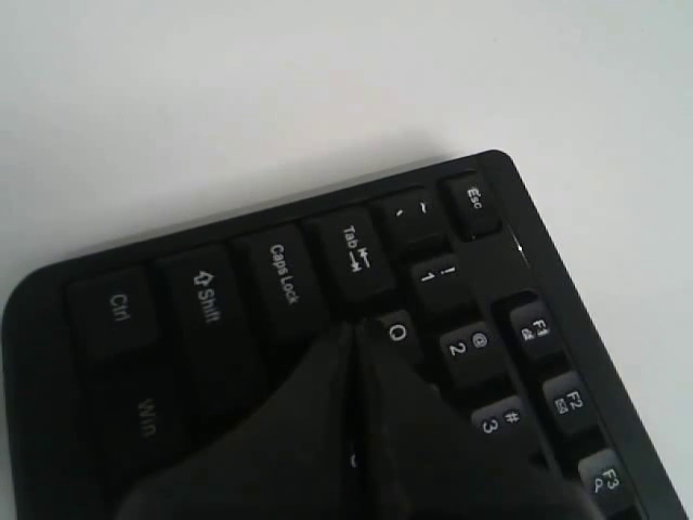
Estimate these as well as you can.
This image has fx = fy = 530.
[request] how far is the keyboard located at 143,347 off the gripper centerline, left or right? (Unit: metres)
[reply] From here, 0.046 m to the left.
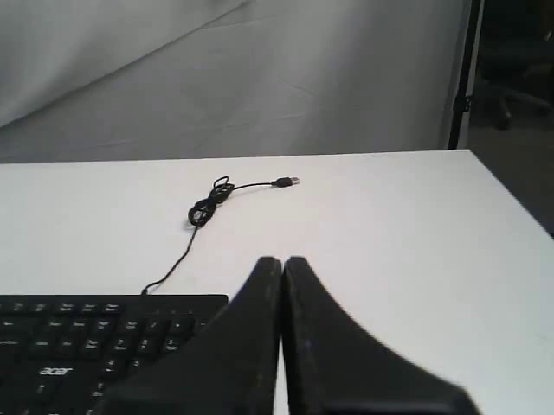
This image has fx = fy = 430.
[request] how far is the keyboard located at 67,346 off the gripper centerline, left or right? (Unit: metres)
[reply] From here, 0.158 m to the left.
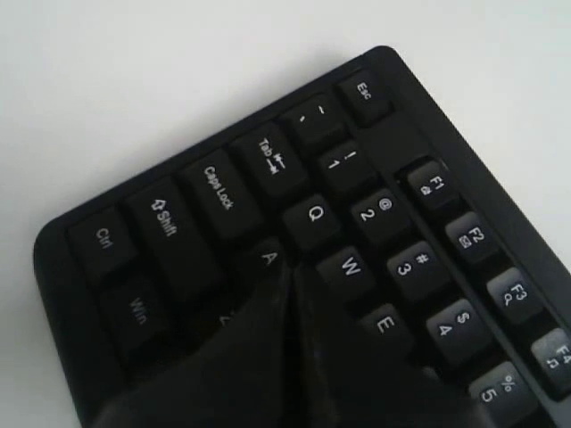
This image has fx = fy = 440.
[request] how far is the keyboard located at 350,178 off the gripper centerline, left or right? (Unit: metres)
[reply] From here, 0.019 m to the right.
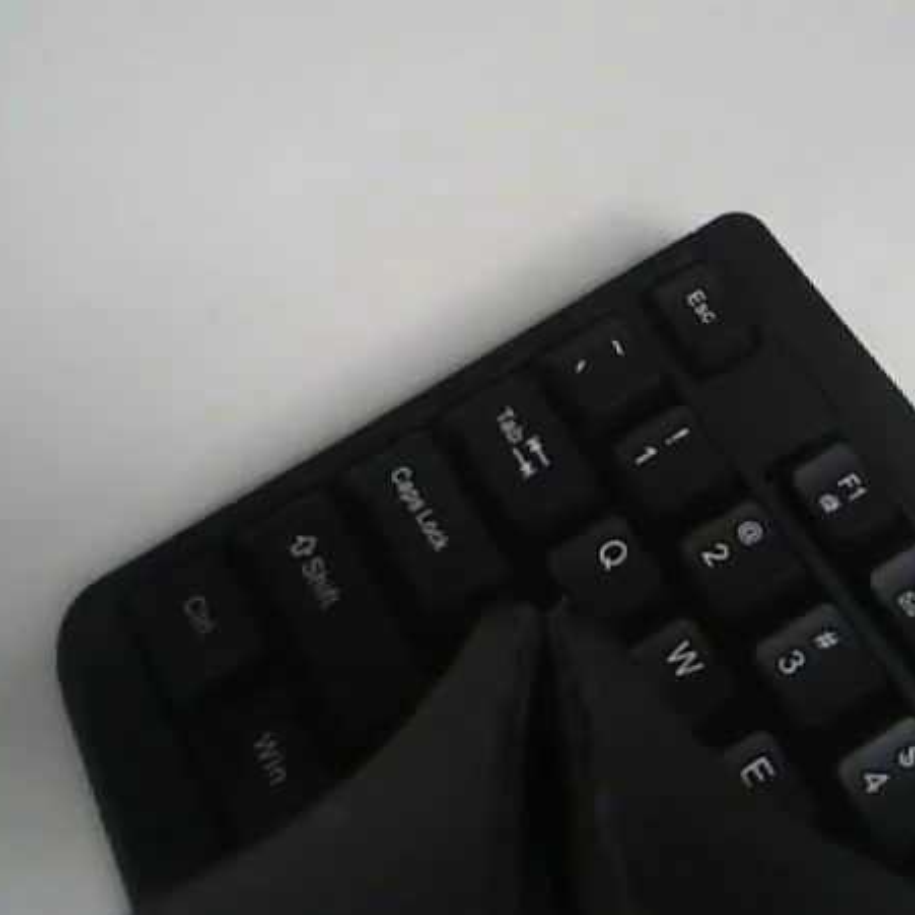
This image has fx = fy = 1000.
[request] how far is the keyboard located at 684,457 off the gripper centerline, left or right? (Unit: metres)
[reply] From here, 0.024 m to the right.
